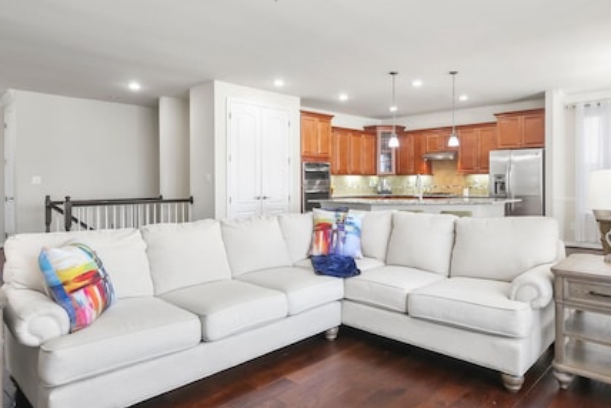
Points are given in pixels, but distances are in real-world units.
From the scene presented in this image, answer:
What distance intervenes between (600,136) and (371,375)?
6.02 metres

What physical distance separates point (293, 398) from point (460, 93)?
5.80m

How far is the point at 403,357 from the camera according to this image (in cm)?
292

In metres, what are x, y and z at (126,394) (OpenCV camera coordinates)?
(-0.87, 0.93, 2.17)

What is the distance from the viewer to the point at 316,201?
7.45 m

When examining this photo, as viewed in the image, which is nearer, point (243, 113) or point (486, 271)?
point (486, 271)

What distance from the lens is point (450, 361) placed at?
284 centimetres

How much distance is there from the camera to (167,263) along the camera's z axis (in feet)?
9.54

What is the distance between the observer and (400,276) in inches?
123

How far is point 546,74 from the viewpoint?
5504mm

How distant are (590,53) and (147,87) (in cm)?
592

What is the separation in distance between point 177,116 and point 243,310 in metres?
5.59

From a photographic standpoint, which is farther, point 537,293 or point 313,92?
point 313,92

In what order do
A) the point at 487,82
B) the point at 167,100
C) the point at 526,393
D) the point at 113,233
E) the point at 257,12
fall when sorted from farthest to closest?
1. the point at 167,100
2. the point at 487,82
3. the point at 257,12
4. the point at 113,233
5. the point at 526,393

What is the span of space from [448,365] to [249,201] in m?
4.24

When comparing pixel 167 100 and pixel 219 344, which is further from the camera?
pixel 167 100

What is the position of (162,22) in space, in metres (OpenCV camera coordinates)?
(-1.28, -1.63, 3.79)

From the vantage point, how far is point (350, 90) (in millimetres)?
6672

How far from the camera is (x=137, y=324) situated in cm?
222

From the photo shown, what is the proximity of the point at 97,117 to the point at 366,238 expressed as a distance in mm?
5973

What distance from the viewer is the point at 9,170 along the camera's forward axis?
23.2ft

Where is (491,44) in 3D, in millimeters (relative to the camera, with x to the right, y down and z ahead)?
(1955, -1669, 4290)

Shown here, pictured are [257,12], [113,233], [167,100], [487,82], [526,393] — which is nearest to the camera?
[526,393]
